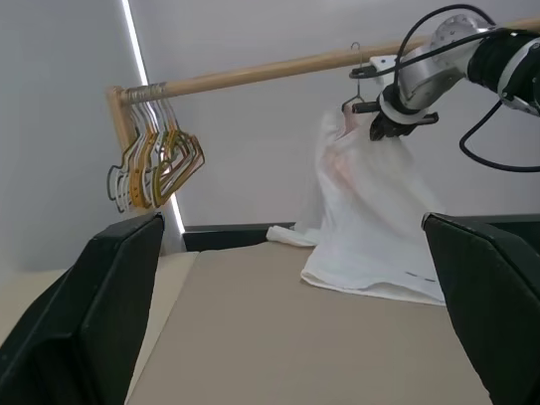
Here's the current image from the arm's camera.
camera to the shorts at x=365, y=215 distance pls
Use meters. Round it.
0.66
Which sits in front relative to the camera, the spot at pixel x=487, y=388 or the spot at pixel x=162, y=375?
spot at pixel x=487, y=388
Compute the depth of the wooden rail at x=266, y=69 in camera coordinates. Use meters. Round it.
0.71
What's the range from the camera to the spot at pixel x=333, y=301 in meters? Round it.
0.52
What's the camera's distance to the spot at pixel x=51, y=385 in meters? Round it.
0.06
